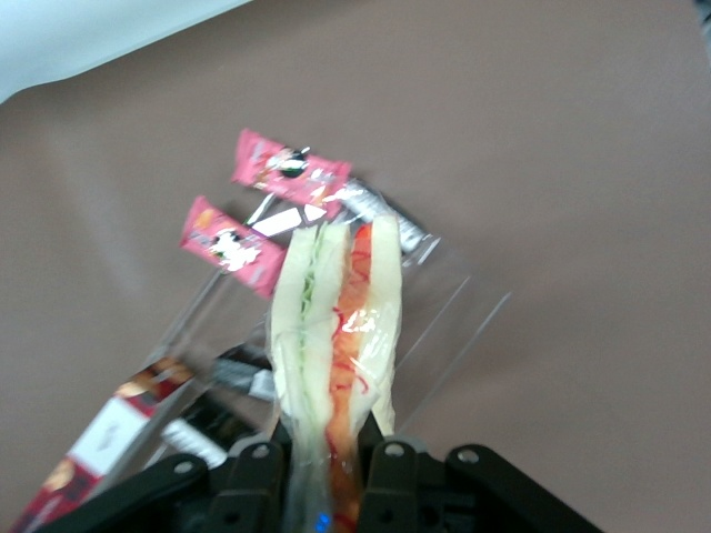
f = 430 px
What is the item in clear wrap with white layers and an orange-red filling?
It is a sandwich in clear plastic wrap.
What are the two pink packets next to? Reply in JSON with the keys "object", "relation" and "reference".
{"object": "two pink packets", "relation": "next to", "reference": "wrapped sandwich"}
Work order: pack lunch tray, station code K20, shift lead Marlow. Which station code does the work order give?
The work order gives station code K20.
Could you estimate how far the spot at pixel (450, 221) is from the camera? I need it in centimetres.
48.9
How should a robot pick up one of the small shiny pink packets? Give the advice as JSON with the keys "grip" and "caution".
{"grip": "pinch it lightly by one sealed end", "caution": "do not squeeze the middle, as the contents could be crushed"}
